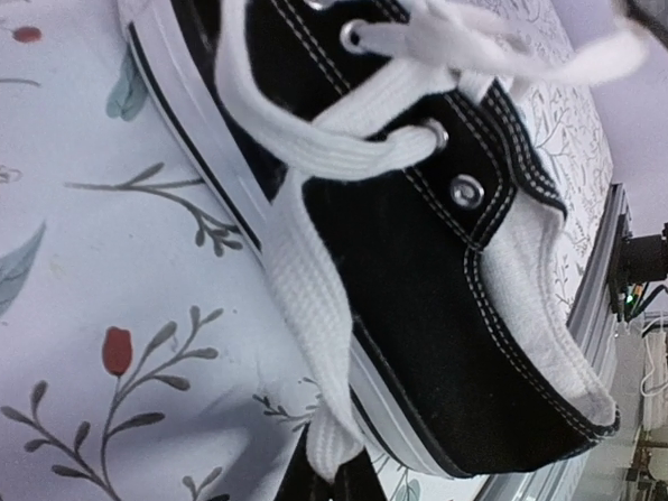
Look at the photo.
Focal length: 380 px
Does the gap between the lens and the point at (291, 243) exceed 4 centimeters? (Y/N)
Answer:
Y
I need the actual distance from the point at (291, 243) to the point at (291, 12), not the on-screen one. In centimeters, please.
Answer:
5.6 centimeters
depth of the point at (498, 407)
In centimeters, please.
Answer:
10.6 centimeters, roughly.
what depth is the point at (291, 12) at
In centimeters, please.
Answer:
I'd say 7.9 centimeters.
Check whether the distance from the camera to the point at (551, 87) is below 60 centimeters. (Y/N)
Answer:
Y
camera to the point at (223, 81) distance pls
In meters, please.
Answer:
0.071 meters, roughly.
